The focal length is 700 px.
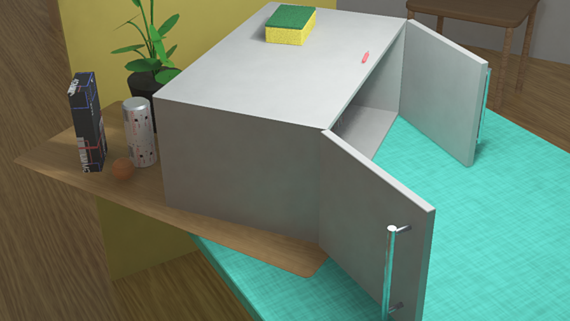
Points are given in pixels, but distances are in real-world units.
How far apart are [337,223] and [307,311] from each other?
14.2 centimetres

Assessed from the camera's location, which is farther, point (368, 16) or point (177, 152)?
point (368, 16)

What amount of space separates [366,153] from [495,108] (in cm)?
146.6

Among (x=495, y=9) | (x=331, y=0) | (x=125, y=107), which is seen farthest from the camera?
(x=495, y=9)

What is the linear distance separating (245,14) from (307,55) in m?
0.63

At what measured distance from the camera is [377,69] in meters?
1.50

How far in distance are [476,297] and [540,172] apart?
1.294 feet

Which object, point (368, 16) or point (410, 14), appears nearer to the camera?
point (368, 16)

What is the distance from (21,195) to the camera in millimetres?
2412

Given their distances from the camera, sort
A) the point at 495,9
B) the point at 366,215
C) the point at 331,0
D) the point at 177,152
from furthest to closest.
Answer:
the point at 495,9, the point at 331,0, the point at 177,152, the point at 366,215

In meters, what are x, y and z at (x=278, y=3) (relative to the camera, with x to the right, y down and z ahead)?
(-0.015, -0.341, 1.514)

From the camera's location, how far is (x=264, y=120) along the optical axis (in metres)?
1.08

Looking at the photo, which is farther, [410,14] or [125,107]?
[410,14]

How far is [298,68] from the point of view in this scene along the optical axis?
1229 millimetres

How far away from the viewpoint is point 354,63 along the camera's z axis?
1244 mm

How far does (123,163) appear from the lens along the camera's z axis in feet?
4.30

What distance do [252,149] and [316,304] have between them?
0.26 meters

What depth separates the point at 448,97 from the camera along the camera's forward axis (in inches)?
53.24

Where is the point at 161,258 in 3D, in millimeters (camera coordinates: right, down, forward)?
(-370, 295, 2093)

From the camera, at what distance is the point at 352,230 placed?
1.04 meters

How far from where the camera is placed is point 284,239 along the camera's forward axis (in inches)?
46.25

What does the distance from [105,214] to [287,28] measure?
34.87 inches

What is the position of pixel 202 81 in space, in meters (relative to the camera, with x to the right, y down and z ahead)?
(-0.141, -0.134, 1.188)
